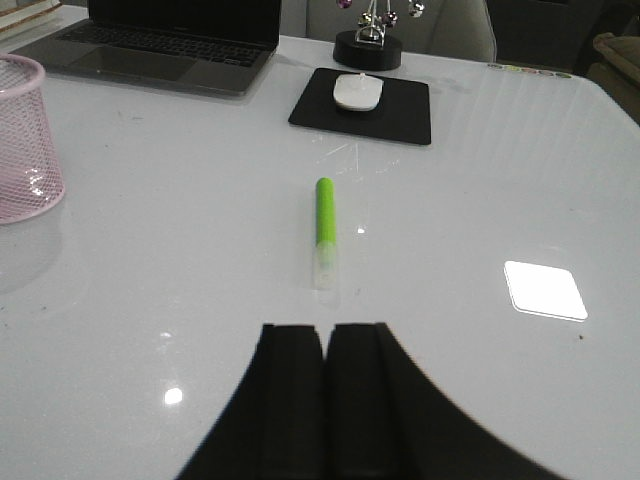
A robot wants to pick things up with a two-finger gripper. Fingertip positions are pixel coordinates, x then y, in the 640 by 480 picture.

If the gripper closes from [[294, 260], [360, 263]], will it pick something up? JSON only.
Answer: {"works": false, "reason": "slips"}

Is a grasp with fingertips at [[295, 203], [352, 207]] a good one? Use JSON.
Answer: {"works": true}

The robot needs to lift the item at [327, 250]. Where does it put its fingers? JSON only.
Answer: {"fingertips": [[302, 221], [346, 224]]}

